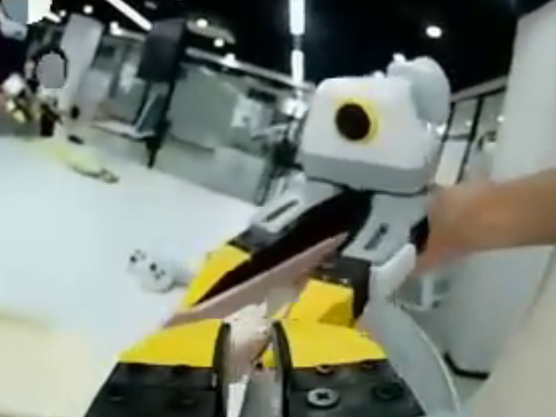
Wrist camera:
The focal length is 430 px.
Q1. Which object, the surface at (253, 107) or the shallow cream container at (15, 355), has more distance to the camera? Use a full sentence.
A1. Measured from the camera, the farther of the surface at (253, 107) and the shallow cream container at (15, 355) is the surface at (253, 107).

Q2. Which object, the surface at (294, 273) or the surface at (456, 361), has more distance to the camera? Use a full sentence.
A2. Measured from the camera, the farther of the surface at (294, 273) and the surface at (456, 361) is the surface at (456, 361).

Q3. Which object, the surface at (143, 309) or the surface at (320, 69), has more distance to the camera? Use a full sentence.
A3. Measured from the camera, the farther of the surface at (143, 309) and the surface at (320, 69) is the surface at (320, 69).

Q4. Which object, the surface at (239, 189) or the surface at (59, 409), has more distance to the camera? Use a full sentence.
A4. Measured from the camera, the farther of the surface at (239, 189) and the surface at (59, 409) is the surface at (239, 189).

